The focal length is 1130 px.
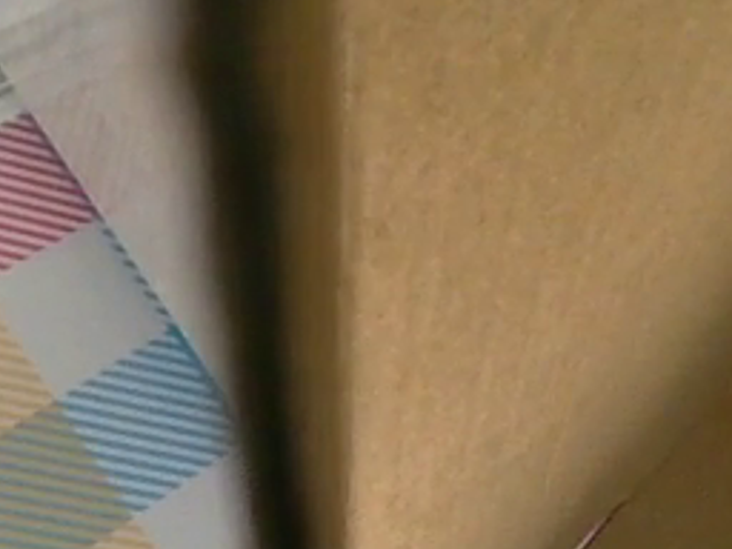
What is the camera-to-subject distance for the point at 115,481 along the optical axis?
2.225 ft

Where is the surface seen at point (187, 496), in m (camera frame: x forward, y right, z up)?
(0.691, -0.112, -0.138)

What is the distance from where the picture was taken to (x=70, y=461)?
0.67m

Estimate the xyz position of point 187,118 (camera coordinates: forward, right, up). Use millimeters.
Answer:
(508, -81, 70)

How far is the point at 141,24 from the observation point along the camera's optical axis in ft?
1.62

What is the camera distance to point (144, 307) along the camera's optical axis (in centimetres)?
71.9

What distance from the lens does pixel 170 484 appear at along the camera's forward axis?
0.69 m

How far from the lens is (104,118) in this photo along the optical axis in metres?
0.58

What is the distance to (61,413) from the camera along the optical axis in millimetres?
680

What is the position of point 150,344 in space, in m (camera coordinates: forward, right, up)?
(0.713, -0.139, -0.045)

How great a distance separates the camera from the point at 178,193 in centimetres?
55.9

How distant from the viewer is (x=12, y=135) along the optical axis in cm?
72.3
